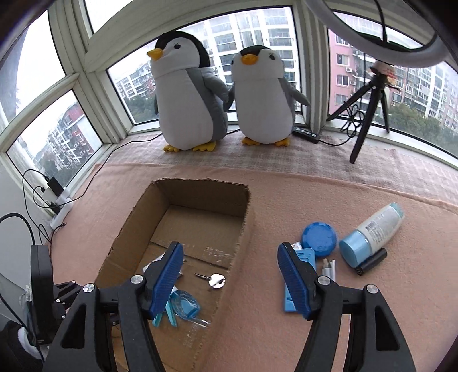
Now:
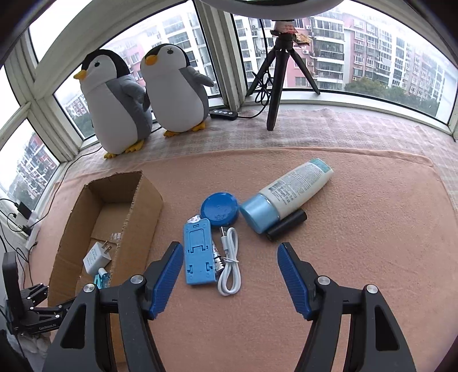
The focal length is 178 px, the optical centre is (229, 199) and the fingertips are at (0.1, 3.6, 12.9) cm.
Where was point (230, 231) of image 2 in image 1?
[334, 264]
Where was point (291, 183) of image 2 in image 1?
[381, 226]
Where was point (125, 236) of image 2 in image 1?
[235, 260]
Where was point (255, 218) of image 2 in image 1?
[356, 254]
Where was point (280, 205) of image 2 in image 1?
[374, 244]
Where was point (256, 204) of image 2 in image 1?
[355, 240]
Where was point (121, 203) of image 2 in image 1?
[195, 210]
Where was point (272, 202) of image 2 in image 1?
[369, 241]
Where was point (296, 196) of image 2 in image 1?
[384, 238]
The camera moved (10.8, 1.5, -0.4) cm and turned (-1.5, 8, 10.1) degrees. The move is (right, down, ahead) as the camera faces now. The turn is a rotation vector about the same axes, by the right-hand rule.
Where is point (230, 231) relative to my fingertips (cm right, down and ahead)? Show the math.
Same point in image 1: (334, 264)
Lens distortion: too large to triangulate
Depth by eye ~ 19.4 cm
Right of the camera = (x - centre x) * depth / focal length = (230 - 229) * 19.4 / 178 = 0.1 cm
Down from the camera = (y - centre y) * depth / focal length = (231 - 199) * 19.4 / 178 = 3.5 cm
Offset = (right, down, depth) - fingertips = (0.1, 3.5, 19.4) - (0.1, 3.6, 12.9) = (0.0, -0.1, 6.5) cm
Is that point where the fingertips would close? no
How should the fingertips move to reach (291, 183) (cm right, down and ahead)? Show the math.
Same point in image 1: (381, 226)
Lens distortion: too large to triangulate
Depth by eye ~ 20.5 cm
Right of the camera ~ 7.5 cm
Down from the camera ~ -1.8 cm
Offset = (right, down, depth) - fingertips = (7.5, -1.8, 20.5) - (0.1, 3.6, 12.9) = (7.4, -5.4, 7.6) cm
Is that point where the fingertips would close? no
